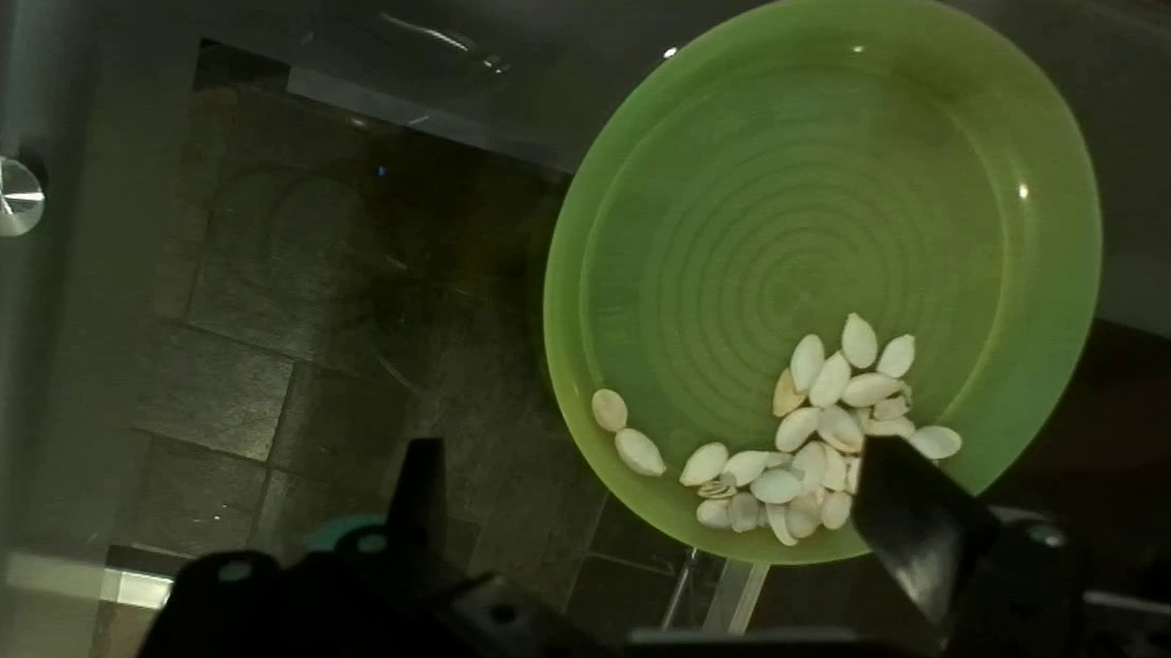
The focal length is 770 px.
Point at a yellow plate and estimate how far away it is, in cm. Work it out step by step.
Location: (821, 192)
Opposite edges: (561, 411), (1082, 136)
Span in the image = sqrt((1082 - 561)^2 + (411 - 136)^2) = 589 px
Physical span: about 18.6 cm
Depth = focal length * physical span / span in the image = 770 * 18.6 / 589 = 24.3 cm
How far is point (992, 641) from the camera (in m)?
0.086
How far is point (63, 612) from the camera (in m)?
0.289
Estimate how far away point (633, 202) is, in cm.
25.6
